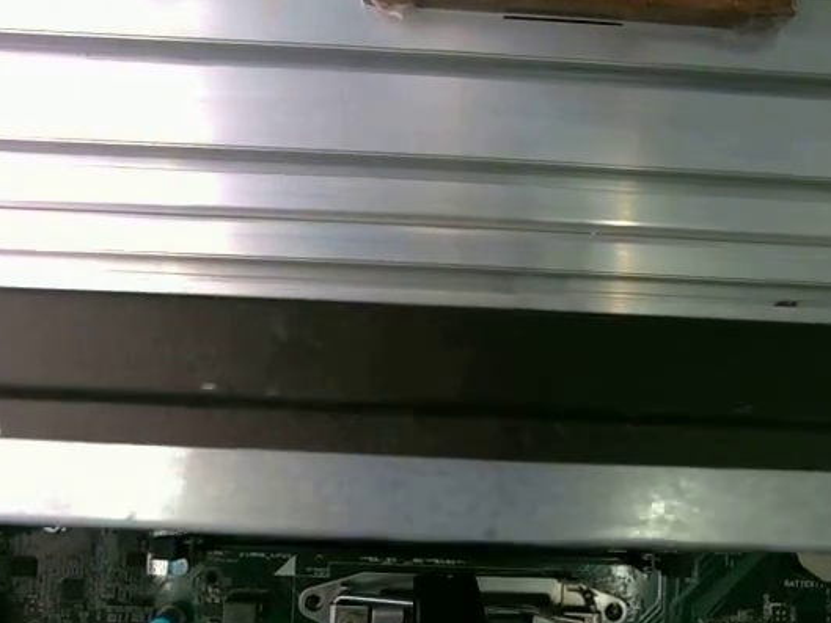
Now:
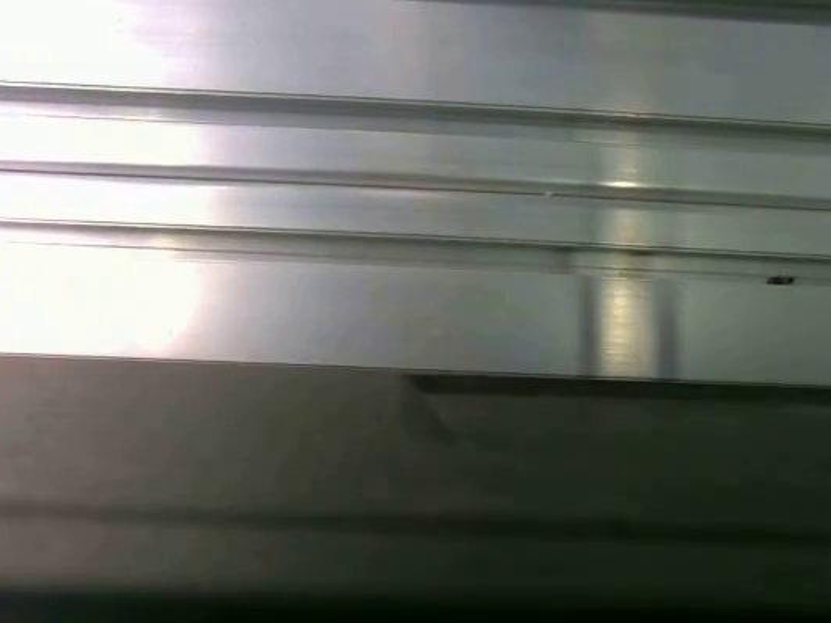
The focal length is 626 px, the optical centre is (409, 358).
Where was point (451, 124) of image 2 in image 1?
[489, 177]
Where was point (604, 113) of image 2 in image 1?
[616, 167]
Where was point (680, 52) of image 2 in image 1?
[678, 117]
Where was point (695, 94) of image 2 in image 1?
[691, 151]
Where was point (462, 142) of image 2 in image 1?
[499, 191]
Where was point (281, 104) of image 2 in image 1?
[348, 161]
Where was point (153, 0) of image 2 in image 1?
[241, 78]
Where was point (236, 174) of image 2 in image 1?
[309, 220]
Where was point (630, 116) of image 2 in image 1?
[638, 169]
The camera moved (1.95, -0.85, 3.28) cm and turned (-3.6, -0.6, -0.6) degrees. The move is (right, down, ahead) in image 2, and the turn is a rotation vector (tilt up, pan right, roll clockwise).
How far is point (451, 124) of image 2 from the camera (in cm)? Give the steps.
In image 1: (489, 177)
Lens distortion: small
Corrected for the turn = (489, 177) rotated by (3.6, 0.6, 0.6) degrees = (500, 134)
Shift in x = 500 - 451 = 49 px
Pixels from centre = 500 - 409 = 91 px
Depth = (focal length * move right - pixels from centre * move ahead) / shift = (626 * 1.95 - 91 * 3.28) / 49 = (1220.7 - 298.48) / 49 = 922.22 / 49 = 18.8 cm
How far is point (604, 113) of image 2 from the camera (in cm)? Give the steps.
In image 1: (616, 167)
Lens distortion: small
Corrected for the turn = (616, 167) rotated by (3.6, 0.6, 0.6) degrees = (630, 125)
Shift in x = 630 - 604 = 26 px
Pixels from centre = 630 - 409 = 221 px
Depth = (focal length * move right - pixels from centre * move ahead) / shift = (626 * 1.95 - 221 * 3.28) / 26 = (1220.7 - 724.88) / 26 = 495.82 / 26 = 19.1 cm
